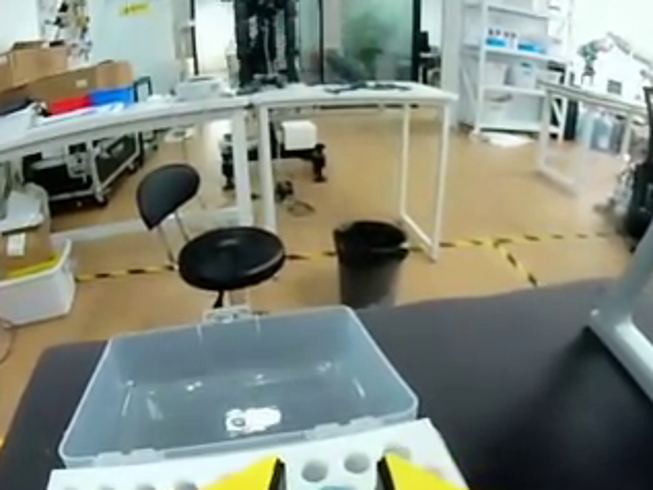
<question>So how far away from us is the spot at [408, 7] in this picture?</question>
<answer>515 cm</answer>
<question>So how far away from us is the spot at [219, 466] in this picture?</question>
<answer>12 cm</answer>
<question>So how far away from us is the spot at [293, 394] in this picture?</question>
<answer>22 cm</answer>
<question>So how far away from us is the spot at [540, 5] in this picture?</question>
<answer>390 cm</answer>
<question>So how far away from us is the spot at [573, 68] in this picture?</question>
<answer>409 cm</answer>
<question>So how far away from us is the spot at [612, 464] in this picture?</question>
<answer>17 cm</answer>
